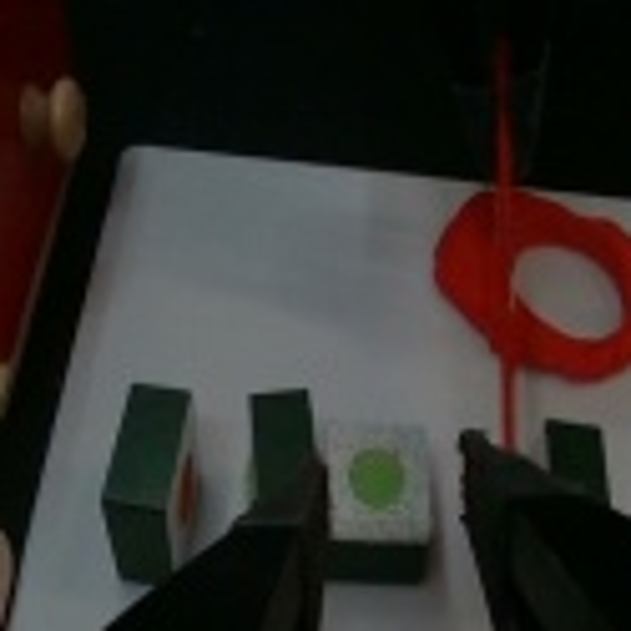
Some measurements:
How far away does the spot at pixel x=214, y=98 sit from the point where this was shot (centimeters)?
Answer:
roughly 42.2 centimeters
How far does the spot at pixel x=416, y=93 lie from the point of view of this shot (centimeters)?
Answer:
roughly 43.6 centimeters
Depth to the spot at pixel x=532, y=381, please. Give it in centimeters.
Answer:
roughly 33.7 centimeters
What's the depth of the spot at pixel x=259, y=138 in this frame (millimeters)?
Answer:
roughly 408 millimeters
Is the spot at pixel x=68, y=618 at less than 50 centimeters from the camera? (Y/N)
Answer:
Y
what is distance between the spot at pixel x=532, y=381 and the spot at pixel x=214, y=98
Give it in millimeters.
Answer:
roughly 200 millimeters
